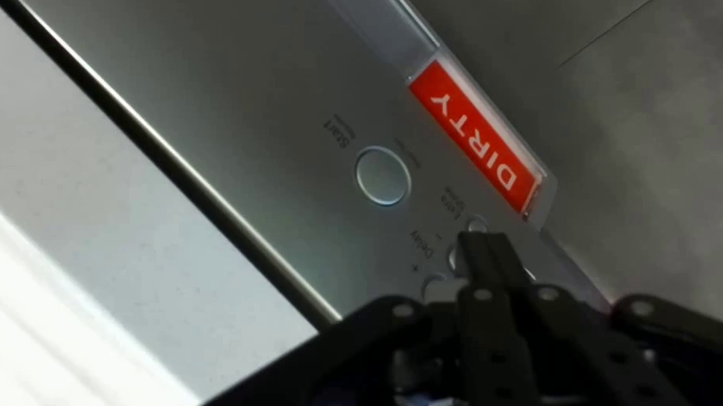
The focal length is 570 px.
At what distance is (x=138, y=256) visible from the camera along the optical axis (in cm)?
14.9

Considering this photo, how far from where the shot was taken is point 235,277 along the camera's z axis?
16.2cm

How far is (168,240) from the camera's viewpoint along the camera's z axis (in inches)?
6.11

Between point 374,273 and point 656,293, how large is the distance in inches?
37.95

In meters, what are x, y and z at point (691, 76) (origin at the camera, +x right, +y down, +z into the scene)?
(0.478, -0.184, 0.812)

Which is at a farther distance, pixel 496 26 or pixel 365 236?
pixel 496 26

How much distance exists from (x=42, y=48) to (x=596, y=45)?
824 millimetres

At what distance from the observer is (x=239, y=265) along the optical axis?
6.47 inches

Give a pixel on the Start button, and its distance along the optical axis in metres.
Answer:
[383,176], 0.200 metres

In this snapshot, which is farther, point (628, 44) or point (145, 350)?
point (628, 44)

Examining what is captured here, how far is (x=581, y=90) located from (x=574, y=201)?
194 mm

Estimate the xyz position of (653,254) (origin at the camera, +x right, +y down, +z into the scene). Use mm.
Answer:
(496, 87, 957)

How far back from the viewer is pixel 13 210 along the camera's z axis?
0.14 meters

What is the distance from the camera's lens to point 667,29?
794mm

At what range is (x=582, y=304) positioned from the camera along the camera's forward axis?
0.12m

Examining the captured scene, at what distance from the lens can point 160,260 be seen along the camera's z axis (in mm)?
152

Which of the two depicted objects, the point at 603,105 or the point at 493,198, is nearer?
the point at 493,198

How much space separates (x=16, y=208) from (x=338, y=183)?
0.09 meters
